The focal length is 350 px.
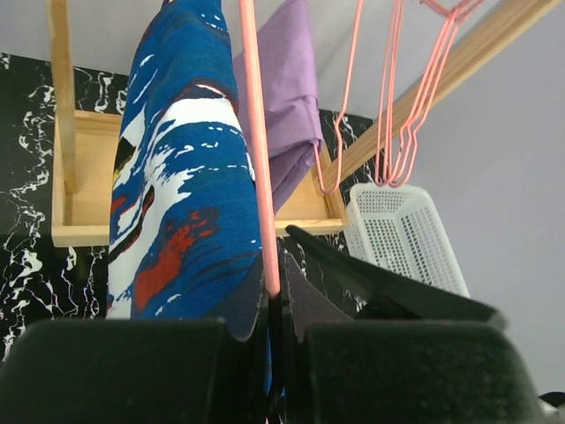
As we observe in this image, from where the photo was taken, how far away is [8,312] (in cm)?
48.3

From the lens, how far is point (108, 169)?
0.627 meters

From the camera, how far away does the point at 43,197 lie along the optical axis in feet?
1.852

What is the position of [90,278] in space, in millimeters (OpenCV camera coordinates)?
(-310, 102, 547)

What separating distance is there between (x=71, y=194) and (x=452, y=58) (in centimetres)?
65.2

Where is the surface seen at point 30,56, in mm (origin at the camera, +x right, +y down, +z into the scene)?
(-486, -304, 653)

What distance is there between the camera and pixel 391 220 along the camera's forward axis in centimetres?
91.6

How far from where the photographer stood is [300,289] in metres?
0.099

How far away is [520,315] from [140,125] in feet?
2.778

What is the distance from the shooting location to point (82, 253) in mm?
556

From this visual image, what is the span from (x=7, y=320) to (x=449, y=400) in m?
0.619

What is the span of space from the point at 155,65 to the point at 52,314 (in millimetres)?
456

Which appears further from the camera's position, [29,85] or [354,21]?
[354,21]

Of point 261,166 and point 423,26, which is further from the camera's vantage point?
point 423,26

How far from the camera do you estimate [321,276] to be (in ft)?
2.458

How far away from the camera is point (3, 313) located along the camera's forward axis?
1.576 ft

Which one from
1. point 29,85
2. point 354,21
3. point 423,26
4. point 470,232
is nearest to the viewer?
point 29,85
